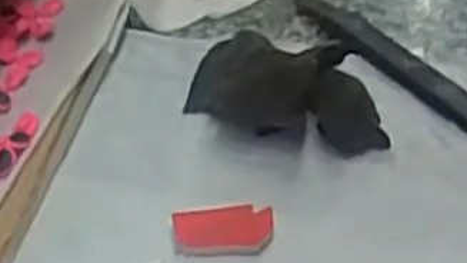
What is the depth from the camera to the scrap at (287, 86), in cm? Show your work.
Opposite edges: (187, 94), (390, 141)
True span parallel to the image plane: about 8.9 cm
Span in pixels = sqrt((390 - 187)^2 + (141 - 94)^2) = 208 px
Focal length: about 990 px
Distance from the camera = focal length * true span / span in pixels = 990 * 8.9 / 208 = 42.4 cm
